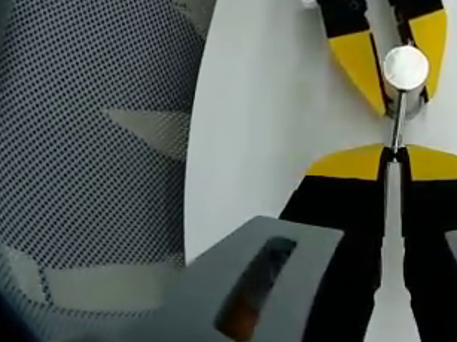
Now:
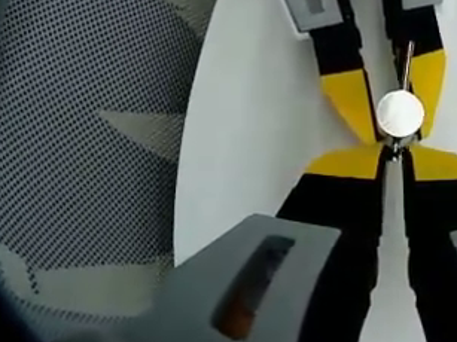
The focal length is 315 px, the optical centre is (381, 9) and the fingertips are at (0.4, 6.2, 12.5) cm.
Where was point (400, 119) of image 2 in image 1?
[406, 71]
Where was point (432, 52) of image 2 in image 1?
[433, 13]
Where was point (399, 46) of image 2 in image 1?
[402, 12]
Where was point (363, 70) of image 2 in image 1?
[369, 32]
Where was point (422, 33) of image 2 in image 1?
out of view
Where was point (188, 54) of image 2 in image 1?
[191, 49]
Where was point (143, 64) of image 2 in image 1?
[148, 60]
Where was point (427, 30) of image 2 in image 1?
out of view
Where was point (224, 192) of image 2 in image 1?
[232, 190]
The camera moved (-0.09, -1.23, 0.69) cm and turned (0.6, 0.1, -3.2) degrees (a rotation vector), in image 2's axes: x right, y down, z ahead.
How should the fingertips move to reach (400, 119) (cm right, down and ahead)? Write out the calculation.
Match in image 1: (406, 71)
Lens distortion: too large to triangulate
Depth by eye ≈ 11.7 cm
Right of the camera ≈ 0.7 cm
Down from the camera ≈ 4.3 cm
From the fingertips = (right, down, depth) − fingertips = (0.7, 4.3, 11.7) − (0.4, 6.2, 12.5) = (0.3, -1.9, -0.8) cm
Between the fingers? no
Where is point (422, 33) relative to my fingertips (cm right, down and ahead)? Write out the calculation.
Match in image 1: out of view, so can't triangulate
Depth by eye ≈ 14.9 cm
Right of the camera = (x − centre x) × depth / focal length = (422 − 381) × 14.9 / 315 = 1.9 cm
Down from the camera = (y − centre y) × depth / focal length = (33 − 9) × 14.9 / 315 = 1.1 cm
From the fingertips = (right, down, depth) − fingertips = (1.9, 1.1, 14.9) − (0.4, 6.2, 12.5) = (1.5, -5.1, 2.4) cm
Between the fingers? no
